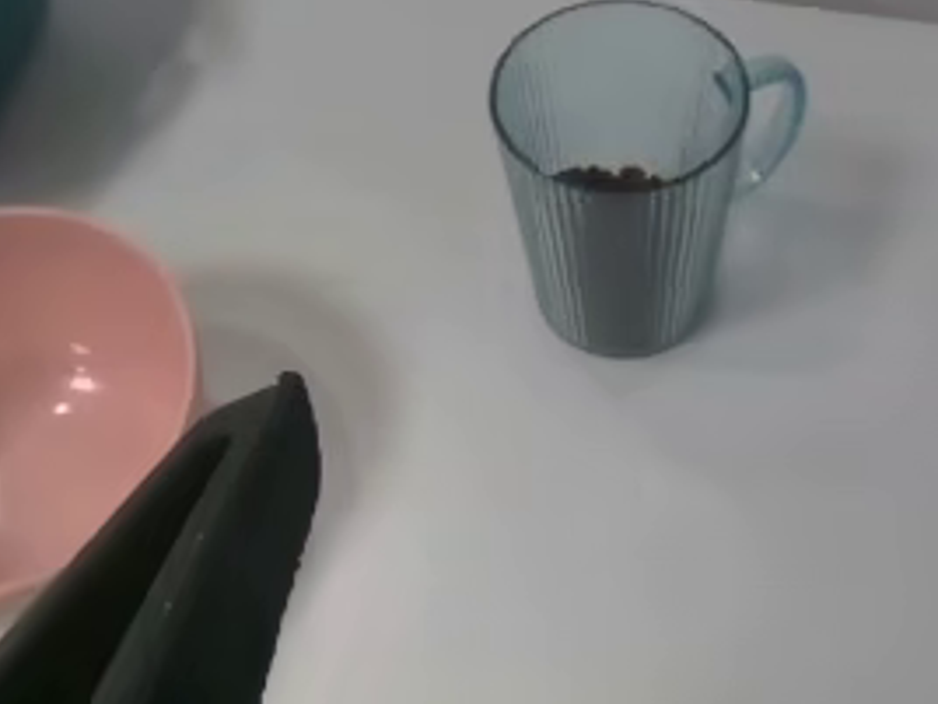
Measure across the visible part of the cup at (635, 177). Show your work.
True span ≈ 8.7 cm
Opposite edges: (492, 102), (721, 223)
Span in pixels = sqrt((721 - 492)^2 + (223 - 102)^2) = 259 px
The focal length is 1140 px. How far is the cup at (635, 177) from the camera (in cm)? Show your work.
Depth = focal length * true span / span in pixels = 1140 * 8.7 / 259 = 38.3 cm
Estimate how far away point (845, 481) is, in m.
0.43
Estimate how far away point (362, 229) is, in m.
0.48
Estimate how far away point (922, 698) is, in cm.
39.5
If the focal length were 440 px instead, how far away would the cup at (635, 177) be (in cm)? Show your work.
Depth = focal length * true span / span in pixels = 440 * 8.7 / 259 = 14.8 cm
